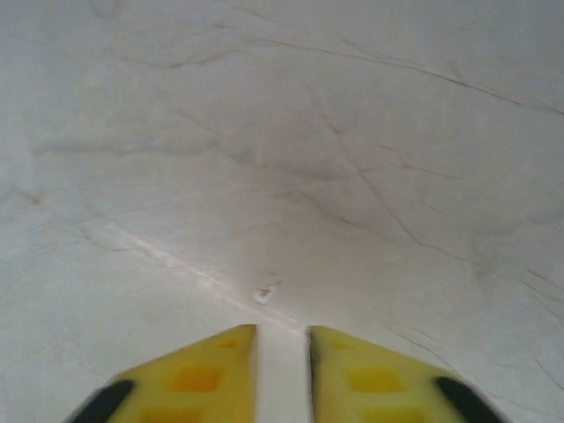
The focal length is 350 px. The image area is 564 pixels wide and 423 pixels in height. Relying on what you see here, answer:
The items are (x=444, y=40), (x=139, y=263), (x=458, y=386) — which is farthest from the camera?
(x=139, y=263)

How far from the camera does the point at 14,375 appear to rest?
5.43 inches

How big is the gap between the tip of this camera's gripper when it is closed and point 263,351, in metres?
0.04

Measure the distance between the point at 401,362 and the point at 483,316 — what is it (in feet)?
0.21

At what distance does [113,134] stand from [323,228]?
3.06 inches

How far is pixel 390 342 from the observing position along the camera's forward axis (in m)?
0.12

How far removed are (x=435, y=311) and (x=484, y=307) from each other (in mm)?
16

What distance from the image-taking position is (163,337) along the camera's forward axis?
129 millimetres

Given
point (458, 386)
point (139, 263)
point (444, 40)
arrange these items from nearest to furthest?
point (458, 386) → point (444, 40) → point (139, 263)

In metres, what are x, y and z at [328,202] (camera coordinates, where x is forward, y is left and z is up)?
(0.114, -0.017, 0.003)

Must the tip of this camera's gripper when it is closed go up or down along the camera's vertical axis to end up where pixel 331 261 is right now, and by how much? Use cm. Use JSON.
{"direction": "up", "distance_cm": 1.9}

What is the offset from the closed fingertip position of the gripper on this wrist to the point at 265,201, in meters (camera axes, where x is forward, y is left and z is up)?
(0.023, 0.006, 0.039)

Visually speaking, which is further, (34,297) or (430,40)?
(34,297)

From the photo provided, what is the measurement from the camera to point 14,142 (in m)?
0.12

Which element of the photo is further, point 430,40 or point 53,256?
point 53,256

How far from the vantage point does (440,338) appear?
120 millimetres

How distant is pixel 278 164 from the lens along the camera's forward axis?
113 mm

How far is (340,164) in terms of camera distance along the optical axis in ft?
0.37

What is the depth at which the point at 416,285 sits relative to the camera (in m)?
0.12

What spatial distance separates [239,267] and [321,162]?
4.6 centimetres

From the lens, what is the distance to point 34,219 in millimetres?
125

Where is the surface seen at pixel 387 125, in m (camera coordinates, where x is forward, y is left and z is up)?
(0.108, -0.034, 0.027)

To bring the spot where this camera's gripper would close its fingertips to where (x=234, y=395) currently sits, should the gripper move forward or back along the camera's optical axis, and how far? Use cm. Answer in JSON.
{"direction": "back", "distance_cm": 3.3}

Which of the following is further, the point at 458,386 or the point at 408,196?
the point at 408,196

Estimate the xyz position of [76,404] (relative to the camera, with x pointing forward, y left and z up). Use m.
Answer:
(0.138, 0.081, -0.077)

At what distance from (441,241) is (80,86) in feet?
0.43

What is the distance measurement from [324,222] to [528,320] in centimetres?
7.6
